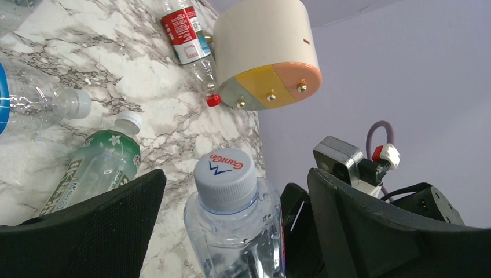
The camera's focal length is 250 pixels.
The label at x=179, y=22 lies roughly 39 centimetres from the fingertips.
